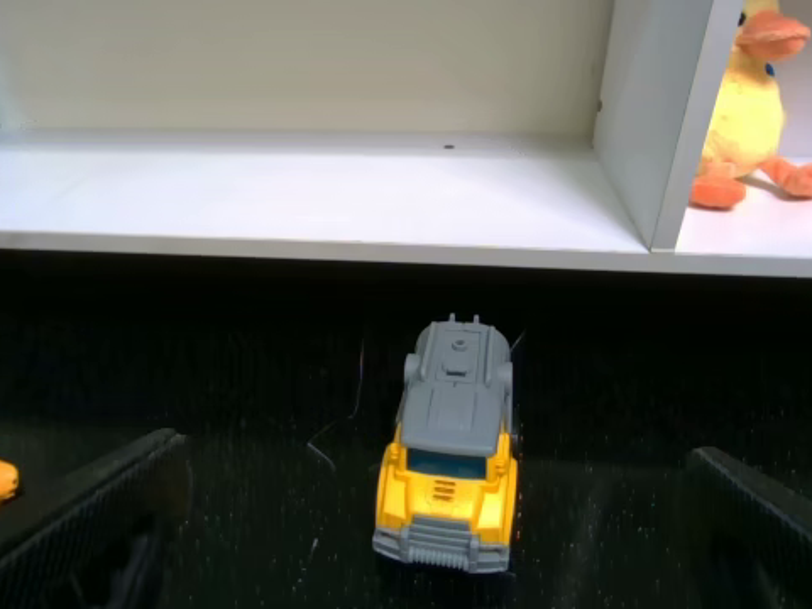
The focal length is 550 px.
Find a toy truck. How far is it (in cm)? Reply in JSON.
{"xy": [449, 467], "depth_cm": 22.3}
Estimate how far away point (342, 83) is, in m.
0.443
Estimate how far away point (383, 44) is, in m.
0.422
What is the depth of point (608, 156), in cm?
37.3
